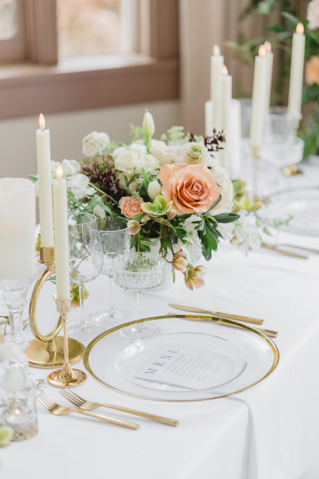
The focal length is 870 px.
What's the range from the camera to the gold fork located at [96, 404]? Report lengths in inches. 53.1
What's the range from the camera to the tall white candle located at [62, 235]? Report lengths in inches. 50.8
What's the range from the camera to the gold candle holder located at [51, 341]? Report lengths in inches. 59.6
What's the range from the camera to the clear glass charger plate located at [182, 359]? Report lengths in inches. 57.9
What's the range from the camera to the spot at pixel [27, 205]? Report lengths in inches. 52.8
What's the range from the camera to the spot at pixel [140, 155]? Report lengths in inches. 67.2
